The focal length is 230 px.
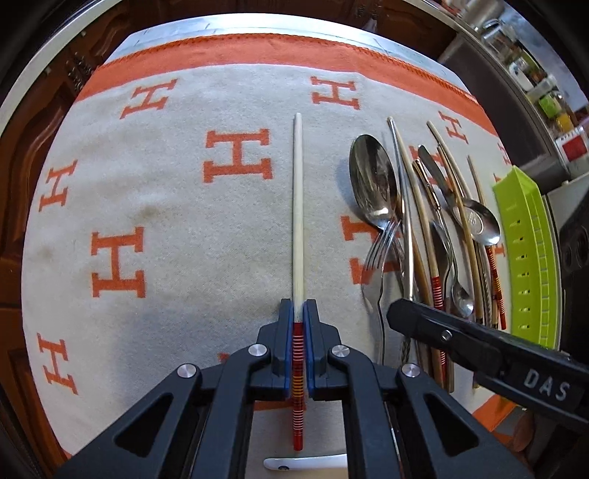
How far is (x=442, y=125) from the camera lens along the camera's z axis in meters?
0.199

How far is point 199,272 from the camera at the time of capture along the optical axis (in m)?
0.122

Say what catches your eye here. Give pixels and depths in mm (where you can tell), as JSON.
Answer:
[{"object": "pale chopstick", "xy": [297, 206], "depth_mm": 140}, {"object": "white ceramic spoon", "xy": [306, 462]}, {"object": "large spoon", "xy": [374, 181], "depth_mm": 134}, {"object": "fork", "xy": [379, 254], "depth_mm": 143}, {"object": "H-patterned cloth", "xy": [166, 221], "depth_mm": 124}, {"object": "lime green tray", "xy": [530, 258]}]

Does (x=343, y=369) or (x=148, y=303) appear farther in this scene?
(x=148, y=303)

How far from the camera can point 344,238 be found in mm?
143

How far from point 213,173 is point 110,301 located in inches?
4.27

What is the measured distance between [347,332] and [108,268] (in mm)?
159

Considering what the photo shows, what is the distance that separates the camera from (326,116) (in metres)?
0.163

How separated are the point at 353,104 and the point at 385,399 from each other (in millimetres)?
219

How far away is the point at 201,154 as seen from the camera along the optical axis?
0.449 feet

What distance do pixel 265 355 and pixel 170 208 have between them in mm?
106

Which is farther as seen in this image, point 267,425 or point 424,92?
point 424,92

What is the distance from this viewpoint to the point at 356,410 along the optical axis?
0.167ft

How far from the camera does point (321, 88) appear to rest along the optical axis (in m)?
0.170

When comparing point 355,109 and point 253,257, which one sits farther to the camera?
point 355,109

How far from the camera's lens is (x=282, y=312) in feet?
0.352

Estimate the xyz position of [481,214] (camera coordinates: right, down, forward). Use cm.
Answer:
(18.1, -3.5, 16.1)

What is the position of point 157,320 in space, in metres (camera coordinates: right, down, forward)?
(-0.080, 0.041, 0.112)
